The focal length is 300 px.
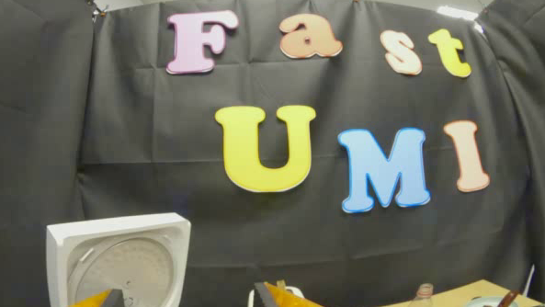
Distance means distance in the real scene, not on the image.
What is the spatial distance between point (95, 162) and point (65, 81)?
383 mm

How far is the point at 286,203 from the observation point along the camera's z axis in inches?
37.81

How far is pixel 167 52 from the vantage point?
3.521 feet

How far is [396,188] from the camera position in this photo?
99.2cm

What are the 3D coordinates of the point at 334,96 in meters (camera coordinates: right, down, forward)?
(0.234, -0.234, 1.050)

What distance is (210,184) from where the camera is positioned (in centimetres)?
95.7

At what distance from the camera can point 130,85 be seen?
102.9 cm

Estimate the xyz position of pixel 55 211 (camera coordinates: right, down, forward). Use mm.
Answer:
(-711, 227, 766)

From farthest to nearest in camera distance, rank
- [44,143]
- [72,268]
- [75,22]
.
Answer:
1. [75,22]
2. [44,143]
3. [72,268]

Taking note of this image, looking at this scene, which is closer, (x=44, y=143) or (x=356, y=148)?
(x=44, y=143)

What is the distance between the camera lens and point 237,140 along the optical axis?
0.995 meters

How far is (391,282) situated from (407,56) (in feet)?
3.262

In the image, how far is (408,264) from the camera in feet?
3.065

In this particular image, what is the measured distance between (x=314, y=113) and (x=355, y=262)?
598mm

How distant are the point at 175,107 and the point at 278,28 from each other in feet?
1.857

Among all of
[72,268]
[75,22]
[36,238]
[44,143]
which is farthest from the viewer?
[75,22]

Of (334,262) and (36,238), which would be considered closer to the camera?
(36,238)

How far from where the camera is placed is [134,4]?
2.453m

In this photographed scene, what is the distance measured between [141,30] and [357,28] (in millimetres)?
935

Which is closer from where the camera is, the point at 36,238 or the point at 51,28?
the point at 36,238

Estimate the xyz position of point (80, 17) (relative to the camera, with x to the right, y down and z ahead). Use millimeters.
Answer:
(-786, -704, 956)

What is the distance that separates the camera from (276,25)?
3.684 feet

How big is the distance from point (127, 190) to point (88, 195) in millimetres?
161
